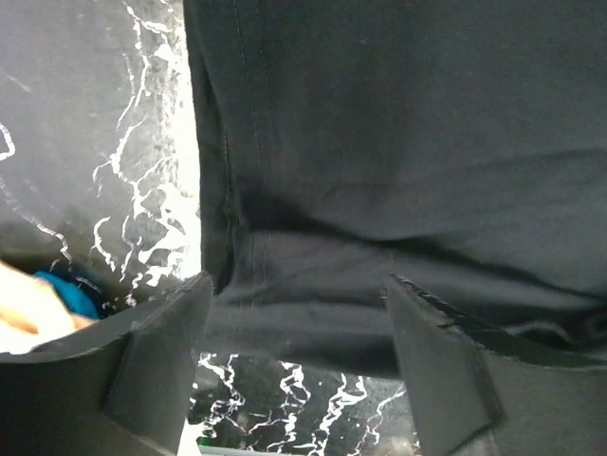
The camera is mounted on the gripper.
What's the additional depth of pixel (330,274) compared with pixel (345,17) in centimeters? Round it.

Approximately 7 cm.

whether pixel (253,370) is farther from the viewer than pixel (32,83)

Yes.

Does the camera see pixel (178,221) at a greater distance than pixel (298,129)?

Yes.

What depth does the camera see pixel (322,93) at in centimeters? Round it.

Approximately 16 cm.

